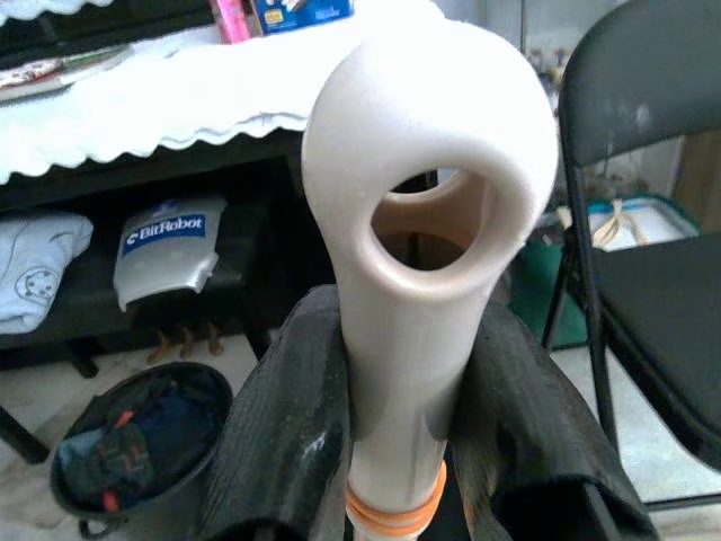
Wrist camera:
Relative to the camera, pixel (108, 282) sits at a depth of thirty inches.
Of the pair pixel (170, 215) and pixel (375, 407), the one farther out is pixel (170, 215).
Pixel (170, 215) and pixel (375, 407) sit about thirty-two inches from each other.
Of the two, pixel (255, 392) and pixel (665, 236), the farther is pixel (665, 236).
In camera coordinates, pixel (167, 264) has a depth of twenty-eight inches.
